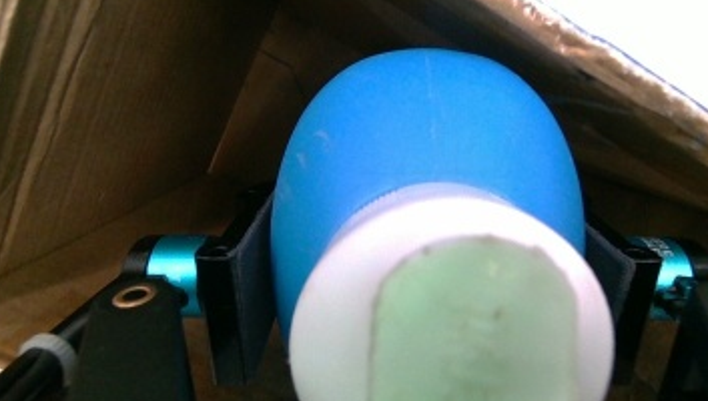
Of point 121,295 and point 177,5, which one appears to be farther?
point 177,5

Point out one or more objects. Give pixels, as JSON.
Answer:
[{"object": "bottle", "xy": [426, 225]}]

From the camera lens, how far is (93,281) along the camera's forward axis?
10.9 cm

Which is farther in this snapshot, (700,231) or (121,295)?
(700,231)

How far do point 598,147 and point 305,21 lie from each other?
0.501ft

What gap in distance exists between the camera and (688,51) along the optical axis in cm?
21.5

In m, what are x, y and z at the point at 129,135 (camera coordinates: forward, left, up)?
(0.123, 0.062, 0.018)

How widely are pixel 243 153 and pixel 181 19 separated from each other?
0.11 metres

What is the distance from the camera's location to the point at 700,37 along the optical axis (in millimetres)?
213

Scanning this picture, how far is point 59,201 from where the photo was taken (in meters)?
0.10

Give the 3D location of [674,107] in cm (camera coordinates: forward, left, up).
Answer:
(6.3, -4.8, 1.4)

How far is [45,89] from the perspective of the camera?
0.259 feet

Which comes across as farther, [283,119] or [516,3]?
[283,119]

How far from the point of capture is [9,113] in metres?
0.07

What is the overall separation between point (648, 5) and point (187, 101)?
0.730 feet

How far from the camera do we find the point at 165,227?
0.15 m

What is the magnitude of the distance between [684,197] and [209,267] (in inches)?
4.54

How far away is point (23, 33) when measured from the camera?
6.8cm
